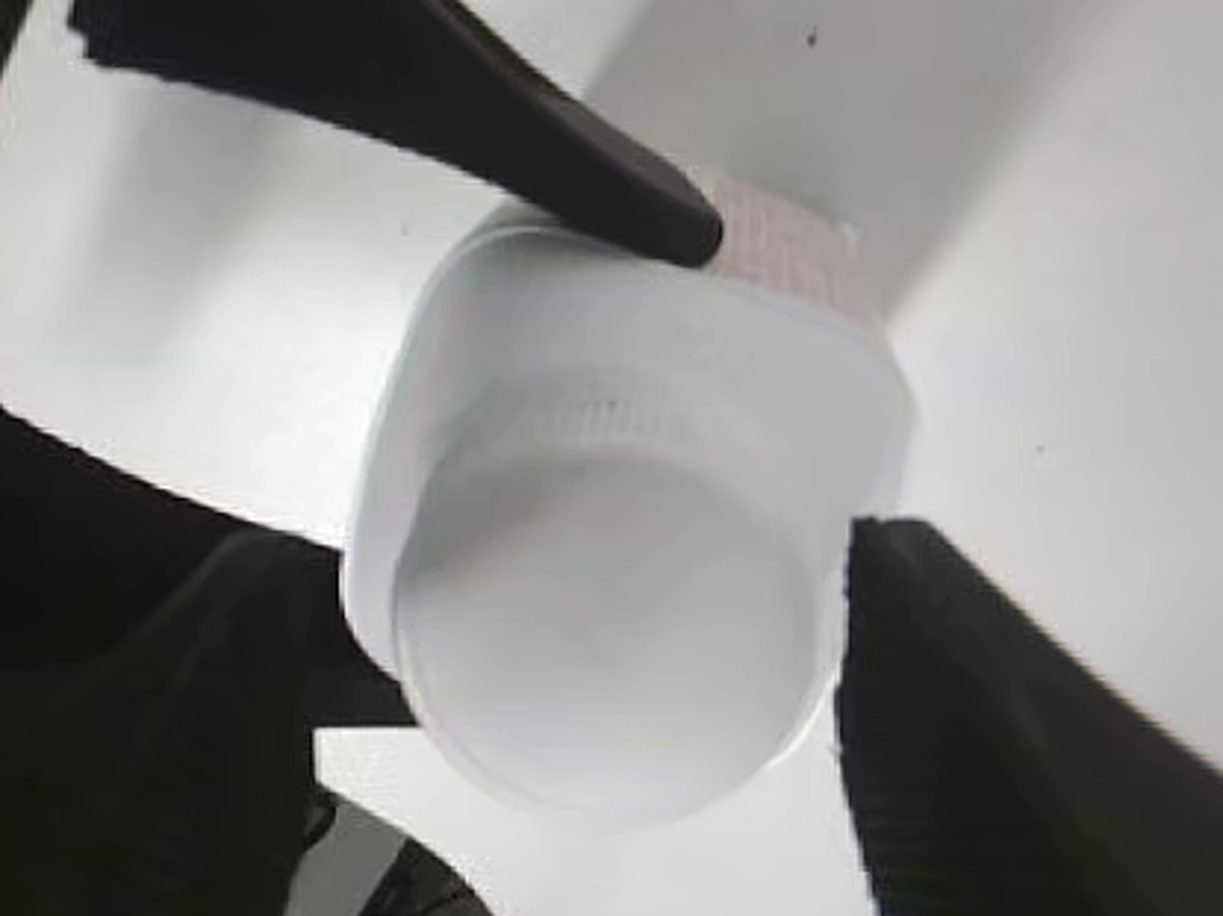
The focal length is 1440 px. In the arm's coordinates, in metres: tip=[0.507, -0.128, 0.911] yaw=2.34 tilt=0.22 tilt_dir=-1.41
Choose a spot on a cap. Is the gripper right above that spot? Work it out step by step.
Cap: at (602, 631)
Where the gripper would land: (595, 585)
Gap right in the picture ≈ 0.001 m
Gap up in the picture ≈ -0.005 m
Picture right, in the arm's axes = (cos(yaw), sin(yaw)) = (cos(2.34), sin(2.34)) = (-0.696, 0.718)
Picture up, in the arm's axes = (-sin(yaw), cos(yaw)) = (-0.718, -0.696)
Move = gap right · picture right + gap up · picture up = 0.001 · (-0.696, 0.718) + (-0.005) · (-0.718, -0.696) = (0.003, 0.004) m
Target = tip + move = (0.507, -0.128) + (0.003, 0.004) = (0.510, -0.124) m
Distance to move = √(0.003² + 0.004²) = 0.005 m
Lined up (within 0.02 m)? 0.005 < 0.02, so yes
